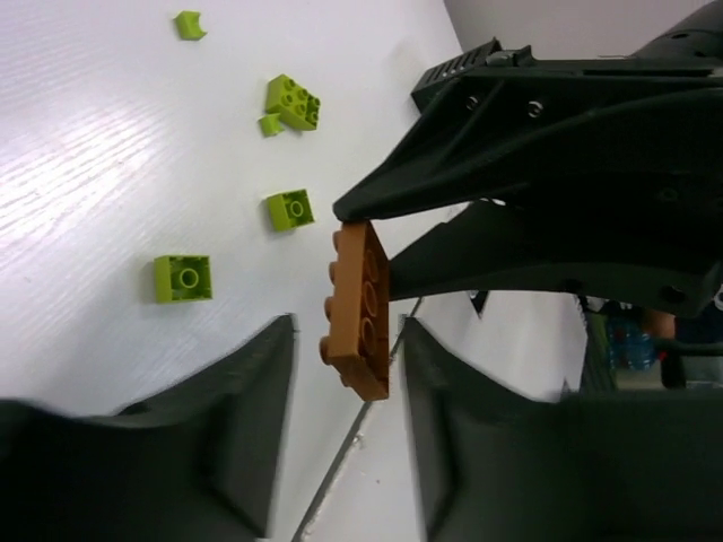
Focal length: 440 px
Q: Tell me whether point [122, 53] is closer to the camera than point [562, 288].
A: No.
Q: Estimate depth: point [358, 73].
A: 0.508m.
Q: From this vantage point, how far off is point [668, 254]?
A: 0.151m.
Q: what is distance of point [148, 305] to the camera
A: 0.297m.
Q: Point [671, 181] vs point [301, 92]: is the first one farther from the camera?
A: No.
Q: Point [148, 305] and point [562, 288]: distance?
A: 0.257m.
